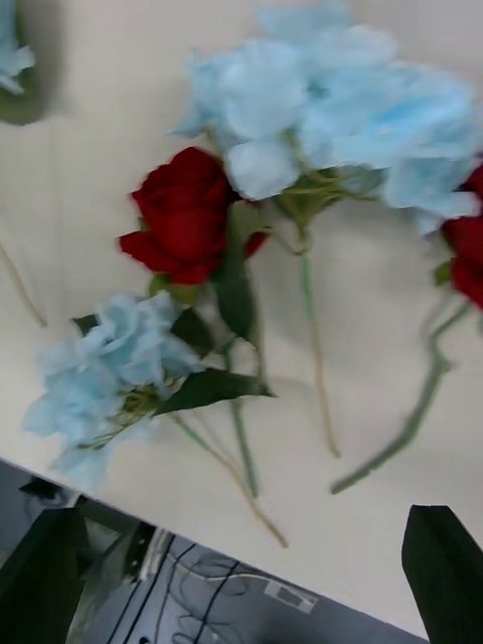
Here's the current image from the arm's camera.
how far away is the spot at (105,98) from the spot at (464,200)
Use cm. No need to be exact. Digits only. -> 23
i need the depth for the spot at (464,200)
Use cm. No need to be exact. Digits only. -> 19
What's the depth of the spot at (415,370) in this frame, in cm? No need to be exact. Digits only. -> 29
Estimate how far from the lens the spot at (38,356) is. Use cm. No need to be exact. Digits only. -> 41
